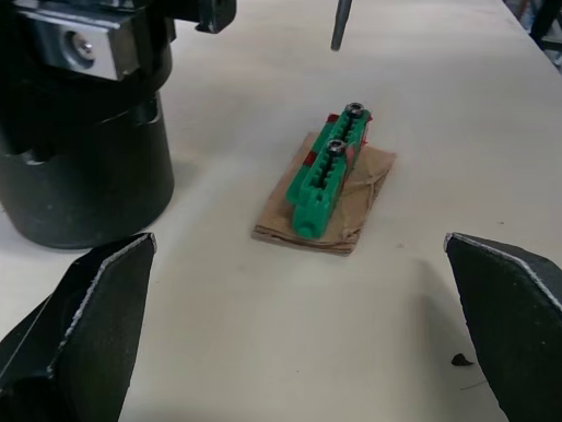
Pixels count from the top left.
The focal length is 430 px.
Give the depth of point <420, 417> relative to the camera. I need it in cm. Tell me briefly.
8.4 centimetres, roughly.
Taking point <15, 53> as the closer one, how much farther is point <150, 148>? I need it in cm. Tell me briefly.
About 3.8 centimetres.
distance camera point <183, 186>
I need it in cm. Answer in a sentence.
It's 13.2 centimetres away.
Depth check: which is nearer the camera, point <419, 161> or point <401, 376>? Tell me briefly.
Point <401, 376>, by the look of it.
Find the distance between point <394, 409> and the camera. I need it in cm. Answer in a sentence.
Its depth is about 8.5 centimetres.
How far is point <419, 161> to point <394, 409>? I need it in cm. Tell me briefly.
Best guess: 8.6 centimetres.
